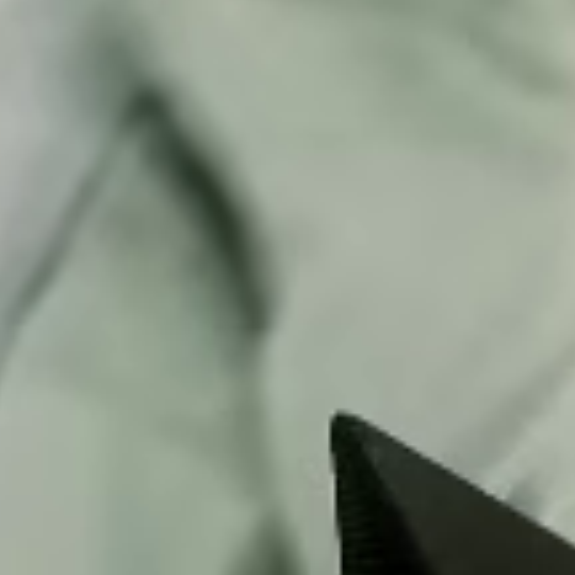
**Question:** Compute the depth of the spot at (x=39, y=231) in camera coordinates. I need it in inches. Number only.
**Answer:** 11.4

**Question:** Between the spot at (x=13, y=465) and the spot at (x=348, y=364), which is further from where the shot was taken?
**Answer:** spot at (x=348, y=364)

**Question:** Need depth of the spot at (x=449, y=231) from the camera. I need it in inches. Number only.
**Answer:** 14.8

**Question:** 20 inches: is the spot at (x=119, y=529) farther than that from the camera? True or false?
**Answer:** False.

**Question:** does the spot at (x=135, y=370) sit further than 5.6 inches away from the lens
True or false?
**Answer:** True.

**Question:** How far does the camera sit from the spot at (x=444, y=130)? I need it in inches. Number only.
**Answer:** 14.2

